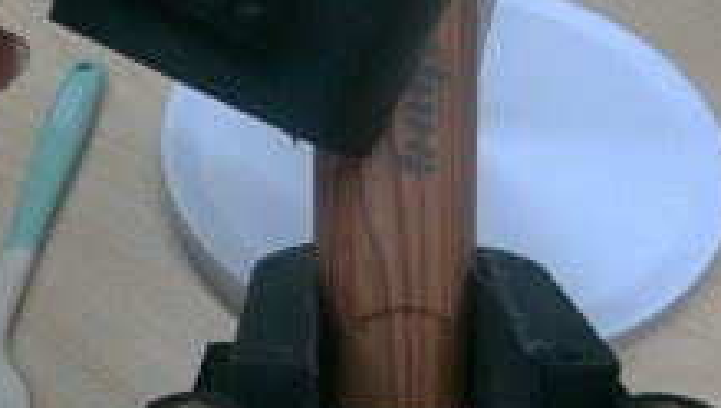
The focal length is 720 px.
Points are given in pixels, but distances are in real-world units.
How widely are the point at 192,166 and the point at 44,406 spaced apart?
9.5cm

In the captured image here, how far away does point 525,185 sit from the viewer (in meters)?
0.253

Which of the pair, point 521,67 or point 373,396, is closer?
point 373,396

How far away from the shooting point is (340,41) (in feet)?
0.208

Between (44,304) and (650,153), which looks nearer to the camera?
(44,304)

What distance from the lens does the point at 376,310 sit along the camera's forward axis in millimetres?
81

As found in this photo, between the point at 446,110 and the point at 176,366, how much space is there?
0.497 feet

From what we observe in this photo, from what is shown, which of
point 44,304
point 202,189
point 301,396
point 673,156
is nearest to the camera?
point 301,396

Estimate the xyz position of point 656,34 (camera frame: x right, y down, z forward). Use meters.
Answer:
(0.135, -0.077, 0.339)

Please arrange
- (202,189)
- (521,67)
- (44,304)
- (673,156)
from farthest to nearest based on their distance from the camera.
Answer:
(521,67) > (673,156) > (202,189) > (44,304)

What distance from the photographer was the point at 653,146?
0.885 ft

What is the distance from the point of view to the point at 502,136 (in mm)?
270

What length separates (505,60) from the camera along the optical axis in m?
0.302

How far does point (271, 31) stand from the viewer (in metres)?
0.062

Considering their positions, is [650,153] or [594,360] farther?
[650,153]

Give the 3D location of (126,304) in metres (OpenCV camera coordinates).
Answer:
(-0.075, 0.032, 0.224)

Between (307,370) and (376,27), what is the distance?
0.032 m

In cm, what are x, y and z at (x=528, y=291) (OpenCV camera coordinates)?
(2.0, 1.0, 8.5)

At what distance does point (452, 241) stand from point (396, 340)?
1.3 centimetres

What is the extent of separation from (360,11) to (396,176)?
25 millimetres

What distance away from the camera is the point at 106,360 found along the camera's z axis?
210mm

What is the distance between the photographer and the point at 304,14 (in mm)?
63
